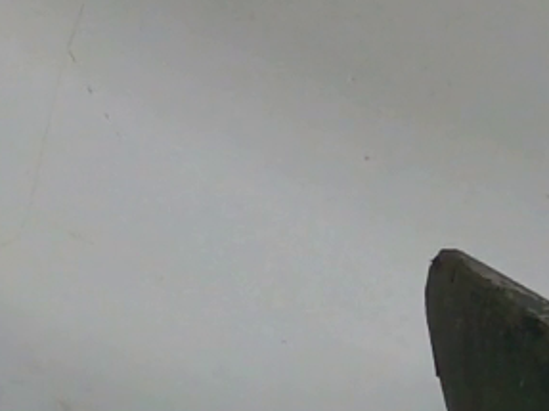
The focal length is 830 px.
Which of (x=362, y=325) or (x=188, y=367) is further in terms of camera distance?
(x=188, y=367)

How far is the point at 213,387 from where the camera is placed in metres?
0.446

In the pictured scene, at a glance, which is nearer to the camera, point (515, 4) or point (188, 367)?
point (515, 4)

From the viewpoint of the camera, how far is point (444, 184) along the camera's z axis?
0.380 metres

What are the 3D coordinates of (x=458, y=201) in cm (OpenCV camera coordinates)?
(8.1, -0.2, 38.1)

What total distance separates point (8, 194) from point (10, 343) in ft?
0.305

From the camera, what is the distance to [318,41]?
0.377 metres

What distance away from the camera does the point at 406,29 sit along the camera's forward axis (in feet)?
1.196

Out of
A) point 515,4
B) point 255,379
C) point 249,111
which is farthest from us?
point 255,379

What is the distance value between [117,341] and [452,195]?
0.200m

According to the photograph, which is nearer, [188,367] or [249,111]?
[249,111]

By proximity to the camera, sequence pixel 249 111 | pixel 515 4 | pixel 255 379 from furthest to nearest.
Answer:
1. pixel 255 379
2. pixel 249 111
3. pixel 515 4

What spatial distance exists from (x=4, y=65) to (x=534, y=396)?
1.252ft

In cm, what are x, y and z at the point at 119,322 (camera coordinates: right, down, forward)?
(-8.7, 6.4, 45.3)

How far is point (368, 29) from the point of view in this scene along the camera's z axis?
369 mm

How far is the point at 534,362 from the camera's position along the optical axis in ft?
0.349

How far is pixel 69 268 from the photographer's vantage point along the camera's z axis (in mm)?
453

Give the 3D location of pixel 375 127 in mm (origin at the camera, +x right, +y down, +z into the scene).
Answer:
(45, -36, 381)

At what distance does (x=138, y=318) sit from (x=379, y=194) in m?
0.151

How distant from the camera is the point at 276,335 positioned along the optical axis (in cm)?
42.6

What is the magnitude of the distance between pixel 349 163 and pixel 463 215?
0.056 meters

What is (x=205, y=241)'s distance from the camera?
16.66 inches

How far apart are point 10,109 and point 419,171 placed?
21.9 cm
